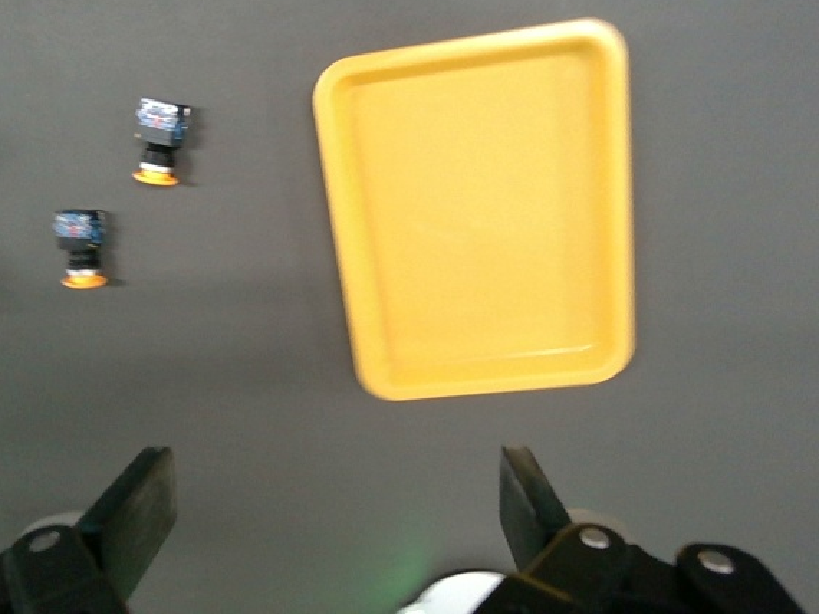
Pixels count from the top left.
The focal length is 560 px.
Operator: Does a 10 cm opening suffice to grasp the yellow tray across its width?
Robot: nope
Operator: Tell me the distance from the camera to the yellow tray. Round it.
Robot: 52 cm
